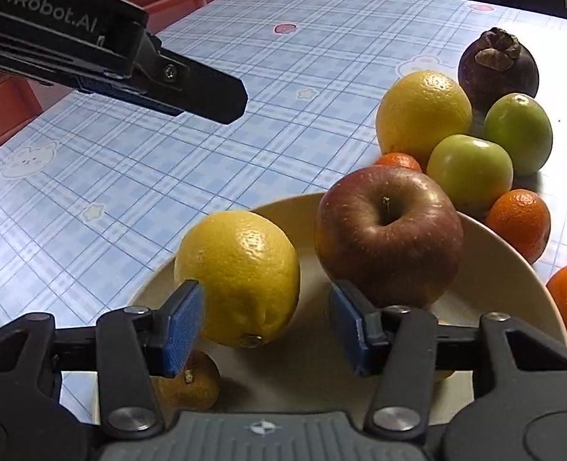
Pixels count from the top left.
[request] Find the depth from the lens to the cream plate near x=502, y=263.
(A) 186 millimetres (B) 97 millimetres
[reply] A
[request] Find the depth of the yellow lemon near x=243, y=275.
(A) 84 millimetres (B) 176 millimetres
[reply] B
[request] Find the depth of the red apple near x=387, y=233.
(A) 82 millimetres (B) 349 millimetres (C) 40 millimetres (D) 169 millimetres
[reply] D
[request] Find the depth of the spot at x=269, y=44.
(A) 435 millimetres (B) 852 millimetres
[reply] A
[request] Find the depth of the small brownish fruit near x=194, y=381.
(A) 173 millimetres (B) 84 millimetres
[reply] A
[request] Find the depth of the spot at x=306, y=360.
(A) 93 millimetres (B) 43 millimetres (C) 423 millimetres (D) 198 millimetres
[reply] D
